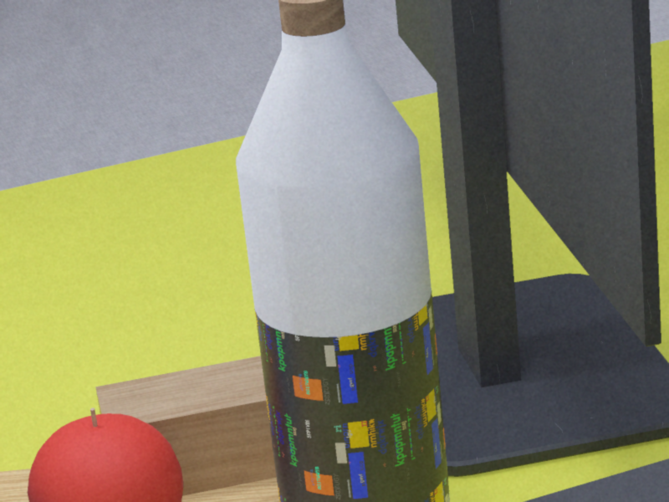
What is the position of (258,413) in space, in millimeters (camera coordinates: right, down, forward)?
(-43, 92, 1112)

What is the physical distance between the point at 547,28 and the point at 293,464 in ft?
0.837

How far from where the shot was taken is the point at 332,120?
35.76 inches

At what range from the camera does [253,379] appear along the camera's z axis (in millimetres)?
1134

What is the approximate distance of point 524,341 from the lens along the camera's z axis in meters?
1.237

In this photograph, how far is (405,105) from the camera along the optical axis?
1.686 meters

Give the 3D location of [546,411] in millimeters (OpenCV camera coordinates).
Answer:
(124, 94, 1153)

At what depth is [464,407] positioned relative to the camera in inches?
45.98

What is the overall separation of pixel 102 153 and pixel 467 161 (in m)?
2.311

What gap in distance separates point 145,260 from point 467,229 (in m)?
0.361

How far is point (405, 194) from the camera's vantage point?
0.928 m

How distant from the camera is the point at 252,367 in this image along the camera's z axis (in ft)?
3.766

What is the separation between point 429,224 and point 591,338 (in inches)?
9.61

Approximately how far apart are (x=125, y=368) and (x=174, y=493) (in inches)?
9.73

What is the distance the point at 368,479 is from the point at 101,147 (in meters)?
2.498

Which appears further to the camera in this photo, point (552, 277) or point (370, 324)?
point (552, 277)

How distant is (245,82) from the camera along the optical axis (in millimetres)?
3658

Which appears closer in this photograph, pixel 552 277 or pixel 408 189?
pixel 408 189

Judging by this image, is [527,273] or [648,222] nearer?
[648,222]

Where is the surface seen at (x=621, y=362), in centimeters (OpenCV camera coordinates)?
(17.5, 6.8, 119.9)

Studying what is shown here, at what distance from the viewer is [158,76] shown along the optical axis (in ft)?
12.270
